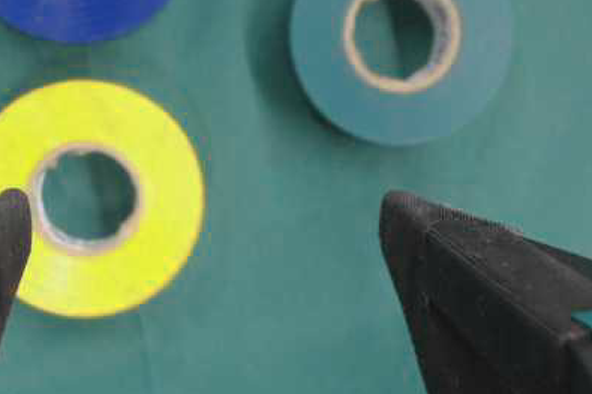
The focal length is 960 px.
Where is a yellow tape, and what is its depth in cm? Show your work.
Location: (77, 277)
Endpoints: (31, 93), (150, 297)
Apparent span = sqrt((150 - 31)**2 + (297 - 93)**2) = 236 px
Actual span ~ 7.4 cm
Distance from the camera = focal length * actual span / apparent span = 960 * 7.4 / 236 = 30.1 cm
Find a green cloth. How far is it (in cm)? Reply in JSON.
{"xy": [263, 382], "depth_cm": 32.6}
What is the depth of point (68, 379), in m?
0.32
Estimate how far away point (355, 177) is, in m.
0.32
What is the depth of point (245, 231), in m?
0.32
